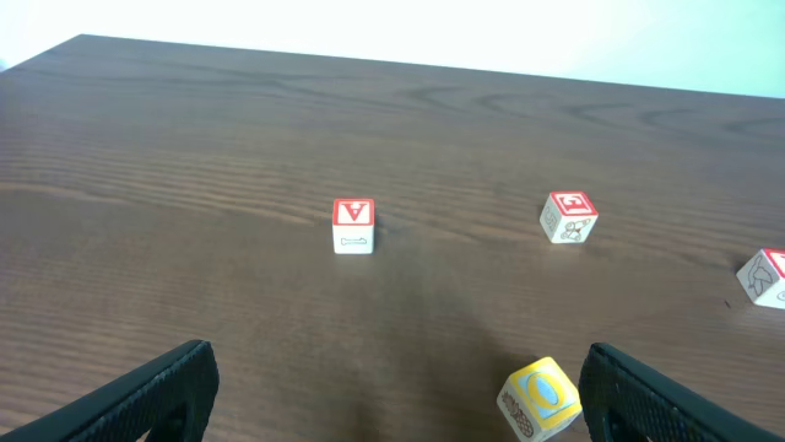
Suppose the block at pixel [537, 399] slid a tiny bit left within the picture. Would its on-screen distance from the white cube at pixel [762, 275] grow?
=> yes
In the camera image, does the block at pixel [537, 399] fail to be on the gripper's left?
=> yes
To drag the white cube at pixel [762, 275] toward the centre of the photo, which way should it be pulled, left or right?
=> left
